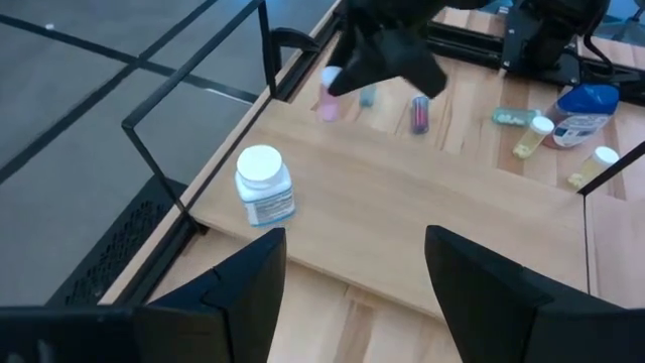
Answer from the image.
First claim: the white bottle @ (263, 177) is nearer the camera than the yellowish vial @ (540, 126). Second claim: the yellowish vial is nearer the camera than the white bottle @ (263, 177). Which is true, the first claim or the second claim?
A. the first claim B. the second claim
A
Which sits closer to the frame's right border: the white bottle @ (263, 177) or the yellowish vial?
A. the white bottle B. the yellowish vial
B
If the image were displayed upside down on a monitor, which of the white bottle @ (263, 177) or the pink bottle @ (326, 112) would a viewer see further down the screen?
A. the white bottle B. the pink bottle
B
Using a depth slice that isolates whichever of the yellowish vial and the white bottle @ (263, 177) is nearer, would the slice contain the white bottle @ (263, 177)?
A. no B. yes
B
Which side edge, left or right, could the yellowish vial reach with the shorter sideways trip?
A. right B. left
A
